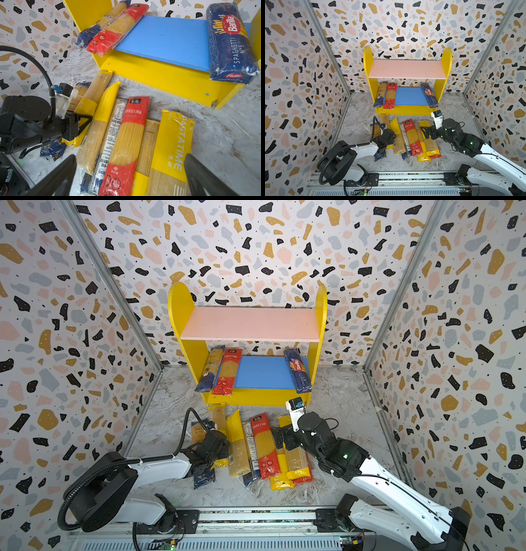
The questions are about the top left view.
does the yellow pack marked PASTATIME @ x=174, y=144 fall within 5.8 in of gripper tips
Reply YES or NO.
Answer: NO
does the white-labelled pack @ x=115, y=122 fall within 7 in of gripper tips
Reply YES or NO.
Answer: NO
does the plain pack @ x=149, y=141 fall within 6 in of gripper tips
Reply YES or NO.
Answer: NO
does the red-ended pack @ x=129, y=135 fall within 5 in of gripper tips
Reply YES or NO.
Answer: NO
